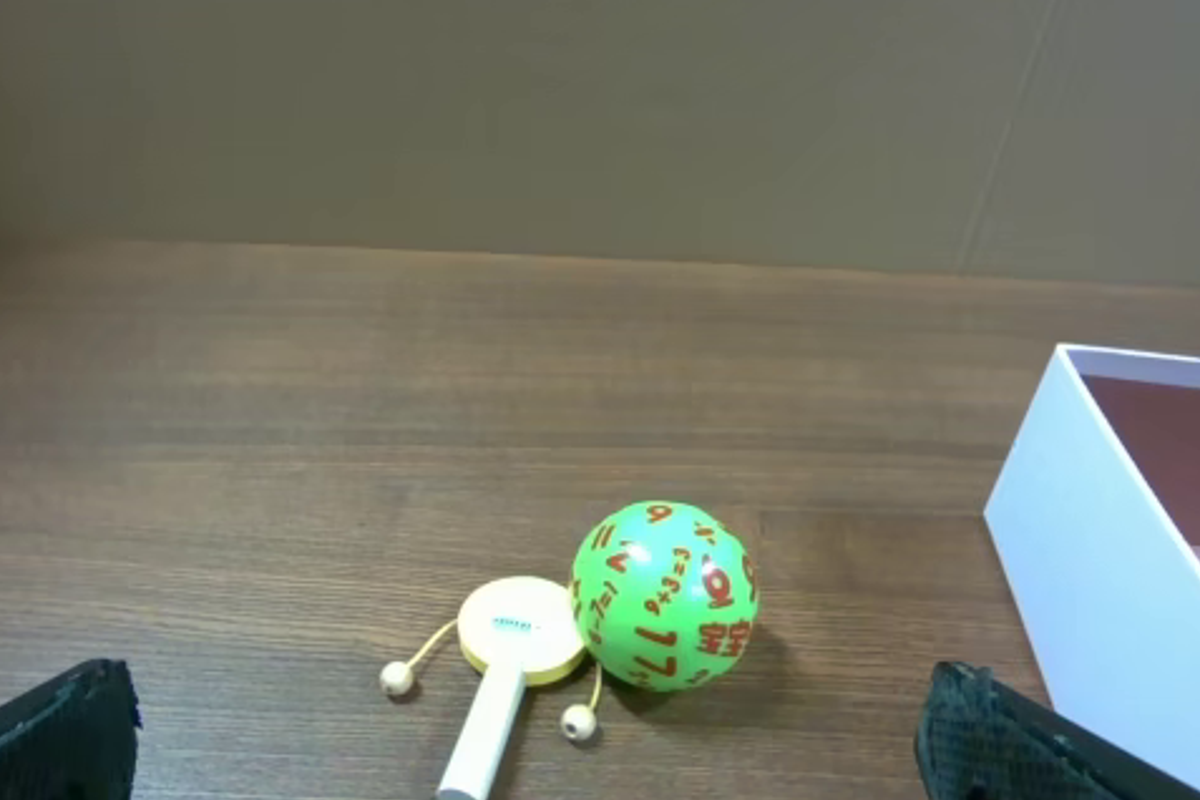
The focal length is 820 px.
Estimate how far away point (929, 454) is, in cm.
42.2
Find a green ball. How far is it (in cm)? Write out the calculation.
Pixel: (662, 574)
Endpoints: (664, 501), (664, 690)
Span in the image = 690 - 501 = 189 px
Physical span ≈ 6.2 cm
Distance from the camera = focal length × physical span / span in the image = 820 × 6.2 / 189 = 26.9 cm
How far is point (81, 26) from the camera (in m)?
0.560
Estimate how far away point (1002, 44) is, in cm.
52.0
